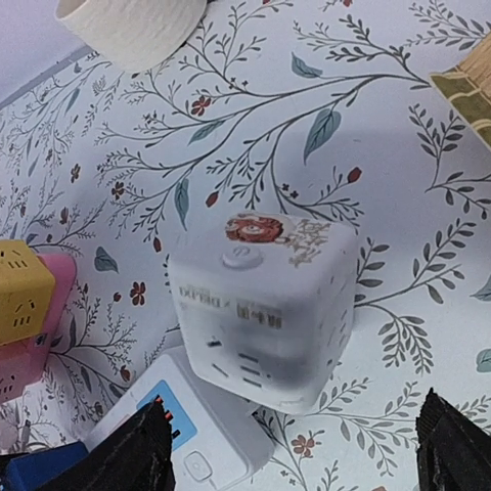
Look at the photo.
(1) Which way should the yellow cube at 6,292 slide to get farther from the centre of the photo, right or left?
Solution: left
(2) A person stands in front of the camera, facing it. Which of their hands, right or left, is farther from the cream cup at 134,26?
Solution: left
(3) Where, left or right, would the yellow cube at 6,292 be in a top-bottom flipped copy of the picture?
Solution: left
